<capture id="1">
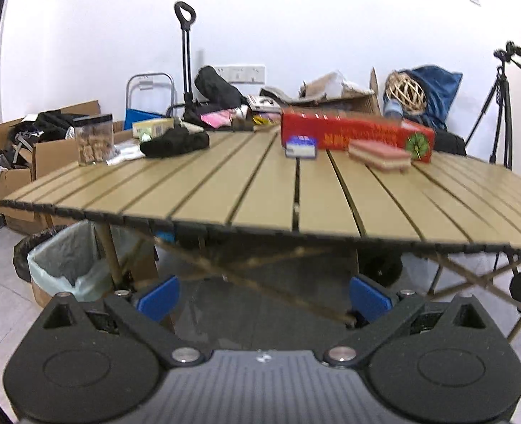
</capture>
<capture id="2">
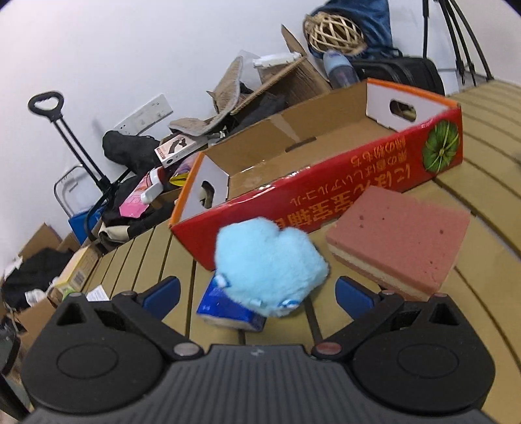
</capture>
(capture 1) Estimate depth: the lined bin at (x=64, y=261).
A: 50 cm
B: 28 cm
A
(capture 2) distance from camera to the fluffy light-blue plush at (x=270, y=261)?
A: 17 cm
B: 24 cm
A
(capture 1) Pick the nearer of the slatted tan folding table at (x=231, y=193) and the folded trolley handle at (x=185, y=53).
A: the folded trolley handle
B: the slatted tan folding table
B
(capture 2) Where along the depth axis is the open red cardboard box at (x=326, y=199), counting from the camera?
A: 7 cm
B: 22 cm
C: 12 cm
B
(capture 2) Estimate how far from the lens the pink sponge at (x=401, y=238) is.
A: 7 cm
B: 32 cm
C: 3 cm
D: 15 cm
D
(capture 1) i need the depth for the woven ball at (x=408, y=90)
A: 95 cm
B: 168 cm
A
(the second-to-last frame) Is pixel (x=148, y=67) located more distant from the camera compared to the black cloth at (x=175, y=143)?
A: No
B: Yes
B
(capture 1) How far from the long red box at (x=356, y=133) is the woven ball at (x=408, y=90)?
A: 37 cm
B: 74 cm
B
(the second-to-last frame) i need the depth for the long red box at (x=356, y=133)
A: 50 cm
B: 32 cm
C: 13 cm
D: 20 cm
A
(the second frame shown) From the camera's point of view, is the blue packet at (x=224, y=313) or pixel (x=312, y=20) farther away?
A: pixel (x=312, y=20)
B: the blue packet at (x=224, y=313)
A
